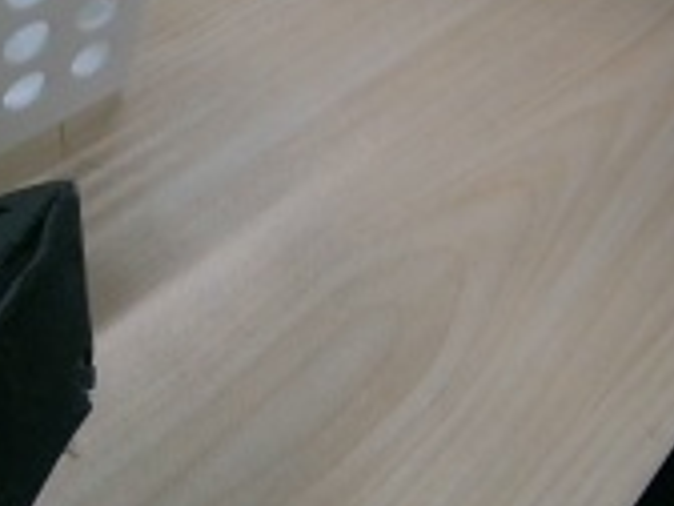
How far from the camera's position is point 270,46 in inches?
8.42

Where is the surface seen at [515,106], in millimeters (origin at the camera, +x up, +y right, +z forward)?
(39, 48, 230)

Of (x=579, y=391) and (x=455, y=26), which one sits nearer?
(x=579, y=391)

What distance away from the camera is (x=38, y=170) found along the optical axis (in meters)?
0.181

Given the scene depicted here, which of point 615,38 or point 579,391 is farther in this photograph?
point 615,38

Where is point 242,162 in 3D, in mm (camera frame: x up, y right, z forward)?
(21, -21, 196)

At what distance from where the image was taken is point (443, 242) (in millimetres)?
202

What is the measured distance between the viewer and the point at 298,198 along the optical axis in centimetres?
19.6

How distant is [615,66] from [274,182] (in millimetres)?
115

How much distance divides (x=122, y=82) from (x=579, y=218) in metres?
0.115

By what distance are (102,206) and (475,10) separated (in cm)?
12.3

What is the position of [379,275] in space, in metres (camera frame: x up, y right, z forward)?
(-0.005, 0.009, 0.194)

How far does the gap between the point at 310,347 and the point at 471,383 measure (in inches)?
1.40

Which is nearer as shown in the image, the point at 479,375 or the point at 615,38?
the point at 479,375

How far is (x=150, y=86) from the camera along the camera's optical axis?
0.649ft

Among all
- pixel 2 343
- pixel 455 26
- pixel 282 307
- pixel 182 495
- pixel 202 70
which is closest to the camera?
pixel 2 343

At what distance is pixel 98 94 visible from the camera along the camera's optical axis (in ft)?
0.602

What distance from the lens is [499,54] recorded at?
237mm

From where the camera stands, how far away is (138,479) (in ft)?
0.523

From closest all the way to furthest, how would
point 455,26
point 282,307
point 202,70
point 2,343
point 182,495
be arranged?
point 2,343, point 182,495, point 282,307, point 202,70, point 455,26

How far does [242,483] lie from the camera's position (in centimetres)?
16.5

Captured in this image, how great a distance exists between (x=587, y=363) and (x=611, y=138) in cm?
6.8

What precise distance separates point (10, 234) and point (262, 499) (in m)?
0.099
